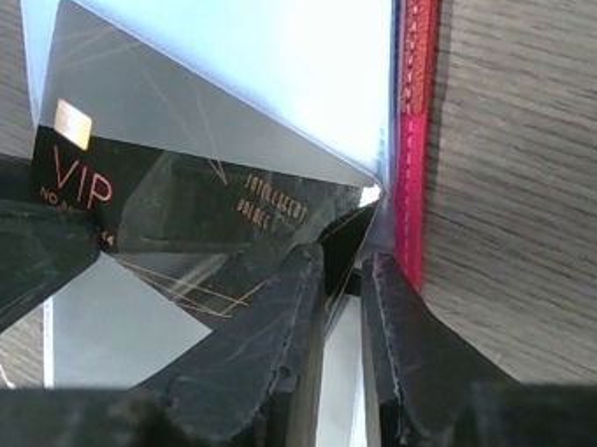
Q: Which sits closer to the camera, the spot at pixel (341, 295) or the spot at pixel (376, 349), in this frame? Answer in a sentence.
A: It's the spot at pixel (376, 349).
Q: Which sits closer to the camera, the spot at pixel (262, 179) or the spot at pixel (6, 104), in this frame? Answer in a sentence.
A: It's the spot at pixel (262, 179).
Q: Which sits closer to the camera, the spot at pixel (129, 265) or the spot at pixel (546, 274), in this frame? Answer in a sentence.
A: It's the spot at pixel (546, 274).
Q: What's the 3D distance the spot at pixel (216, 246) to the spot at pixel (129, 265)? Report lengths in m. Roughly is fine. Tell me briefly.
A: 0.03 m
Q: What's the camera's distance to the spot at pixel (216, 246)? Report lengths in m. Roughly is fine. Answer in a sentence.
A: The spot at pixel (216, 246) sits about 0.16 m away.
